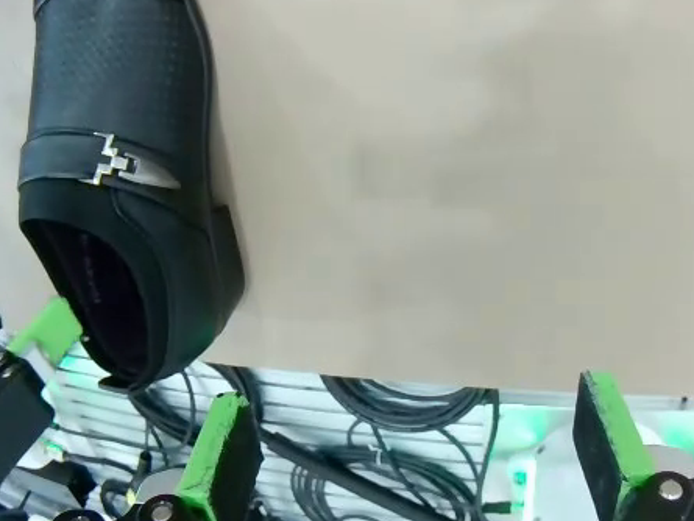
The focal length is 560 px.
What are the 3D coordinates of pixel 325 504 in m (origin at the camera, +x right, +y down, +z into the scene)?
(-0.033, 0.313, 0.683)

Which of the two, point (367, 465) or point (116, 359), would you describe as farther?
point (367, 465)

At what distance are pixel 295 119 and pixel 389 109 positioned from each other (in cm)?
4.9

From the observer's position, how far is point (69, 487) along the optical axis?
2.611ft

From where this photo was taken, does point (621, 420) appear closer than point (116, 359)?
Yes

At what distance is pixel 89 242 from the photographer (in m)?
0.266

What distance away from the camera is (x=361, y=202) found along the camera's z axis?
29.3 cm

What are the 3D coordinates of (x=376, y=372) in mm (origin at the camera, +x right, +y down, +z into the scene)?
(18, 70, 349)

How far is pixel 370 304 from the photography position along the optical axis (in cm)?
32.4

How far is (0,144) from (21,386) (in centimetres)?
23.8

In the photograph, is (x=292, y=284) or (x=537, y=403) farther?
(x=537, y=403)

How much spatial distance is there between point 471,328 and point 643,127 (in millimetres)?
145

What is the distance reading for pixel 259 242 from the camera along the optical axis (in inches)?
12.82

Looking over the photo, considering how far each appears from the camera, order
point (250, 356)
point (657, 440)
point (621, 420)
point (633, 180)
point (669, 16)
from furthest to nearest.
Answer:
1. point (657, 440)
2. point (250, 356)
3. point (633, 180)
4. point (669, 16)
5. point (621, 420)

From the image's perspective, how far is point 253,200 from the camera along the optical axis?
313 millimetres

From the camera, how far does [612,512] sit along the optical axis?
93mm

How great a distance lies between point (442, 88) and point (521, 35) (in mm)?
45

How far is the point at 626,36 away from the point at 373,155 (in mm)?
134

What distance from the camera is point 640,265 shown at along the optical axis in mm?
262

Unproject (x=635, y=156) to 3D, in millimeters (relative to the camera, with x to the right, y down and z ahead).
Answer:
(133, -49, 237)

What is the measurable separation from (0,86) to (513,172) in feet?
1.112

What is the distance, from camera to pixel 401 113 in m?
0.263

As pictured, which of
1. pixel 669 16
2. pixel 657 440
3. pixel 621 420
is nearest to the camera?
pixel 621 420
